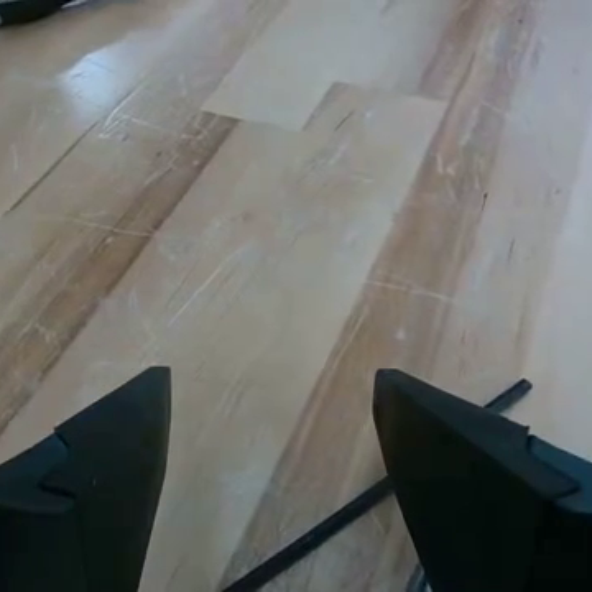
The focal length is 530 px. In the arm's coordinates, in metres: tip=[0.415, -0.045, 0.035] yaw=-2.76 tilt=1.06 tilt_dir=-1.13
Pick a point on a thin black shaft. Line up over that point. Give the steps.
Thin black shaft: pixel (290, 556)
Where the gripper would land: (276, 448)
Gap right in the image: about 0.001 m
Gap up in the image: about -0.024 m
Image right, in the arm's axes = (cos(yaw), sin(yaw)) = (cos(-2.76), sin(-2.76)) = (-0.928, -0.372)
Image up, in the arm's axes = (-sin(yaw), cos(yaw)) = (0.372, -0.928)
Move = gap right * image right + gap up * image up = 0.001 * (-0.928, -0.372) + (-0.024) * (0.372, -0.928) = (-0.010, 0.022) m
New position = tip + move = (0.415, -0.045) + (-0.010, 0.022) = (0.405, -0.023) m
Length of the move = sqrt((-0.010)^2 + 0.022^2) = 0.024 m
Lined up to begin with (within 0.02 m)? 0.024 >= 0.02, so no
